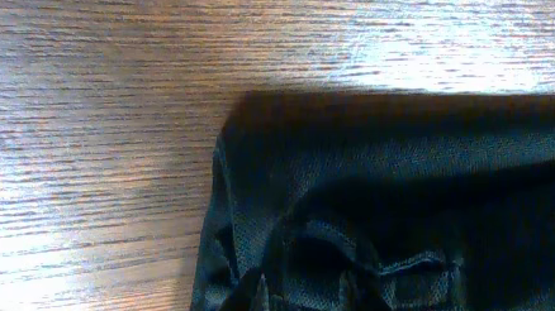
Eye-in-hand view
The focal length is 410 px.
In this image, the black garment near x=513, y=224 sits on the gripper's right.
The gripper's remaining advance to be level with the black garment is 0.04 meters.
